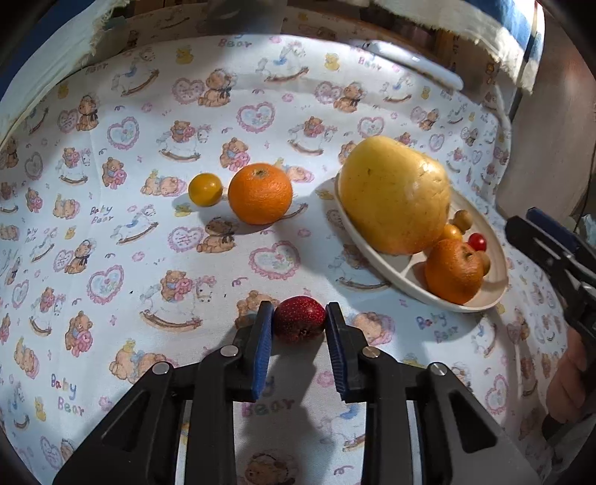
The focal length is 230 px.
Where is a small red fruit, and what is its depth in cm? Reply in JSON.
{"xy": [299, 318], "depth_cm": 10.6}
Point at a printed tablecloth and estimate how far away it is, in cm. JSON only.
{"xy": [112, 224], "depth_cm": 15.8}
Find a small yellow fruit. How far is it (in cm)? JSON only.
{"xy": [205, 189], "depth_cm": 17.1}
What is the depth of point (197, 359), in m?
0.107
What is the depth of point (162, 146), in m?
0.175
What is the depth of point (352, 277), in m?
0.158
